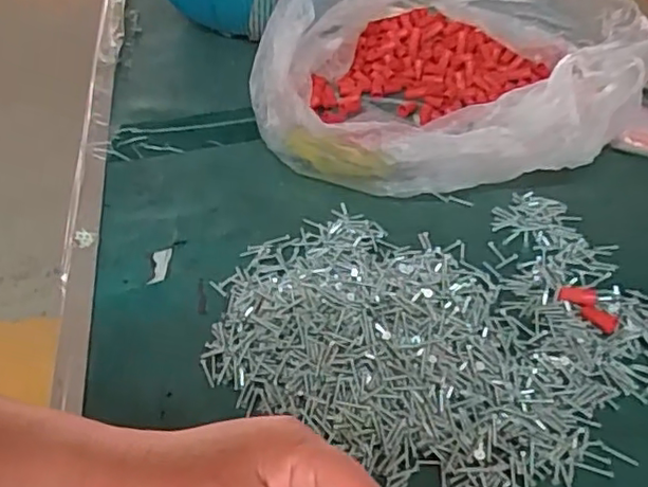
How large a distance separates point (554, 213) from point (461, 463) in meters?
0.257

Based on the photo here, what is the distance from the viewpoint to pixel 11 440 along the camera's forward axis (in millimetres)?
280

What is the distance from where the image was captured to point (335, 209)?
0.544m

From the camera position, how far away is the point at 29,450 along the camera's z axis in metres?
0.275

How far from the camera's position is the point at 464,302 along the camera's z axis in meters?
0.466

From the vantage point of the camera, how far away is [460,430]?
0.390 metres

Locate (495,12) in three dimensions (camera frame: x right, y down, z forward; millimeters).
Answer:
(188, -259, 749)

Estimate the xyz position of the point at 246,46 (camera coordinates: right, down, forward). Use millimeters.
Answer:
(-92, -231, 750)

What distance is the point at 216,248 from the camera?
50.6 cm

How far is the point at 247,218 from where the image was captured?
1.738 ft

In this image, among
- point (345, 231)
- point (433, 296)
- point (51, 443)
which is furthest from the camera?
point (345, 231)

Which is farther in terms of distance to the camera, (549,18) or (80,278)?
(549,18)

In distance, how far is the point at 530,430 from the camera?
39.4cm

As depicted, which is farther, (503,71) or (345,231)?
(503,71)

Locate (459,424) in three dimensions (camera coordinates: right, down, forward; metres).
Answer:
(0.078, 0.106, 0.394)

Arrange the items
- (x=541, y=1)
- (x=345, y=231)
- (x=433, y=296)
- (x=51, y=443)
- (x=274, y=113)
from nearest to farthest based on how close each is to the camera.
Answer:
(x=51, y=443) < (x=433, y=296) < (x=345, y=231) < (x=274, y=113) < (x=541, y=1)

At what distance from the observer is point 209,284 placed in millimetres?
474

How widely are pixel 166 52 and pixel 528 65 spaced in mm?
405

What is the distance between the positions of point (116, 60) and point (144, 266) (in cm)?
34.0

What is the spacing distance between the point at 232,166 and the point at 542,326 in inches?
11.52

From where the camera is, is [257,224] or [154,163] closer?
[257,224]

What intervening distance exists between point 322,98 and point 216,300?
28.3cm

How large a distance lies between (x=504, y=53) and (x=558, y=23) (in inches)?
2.41
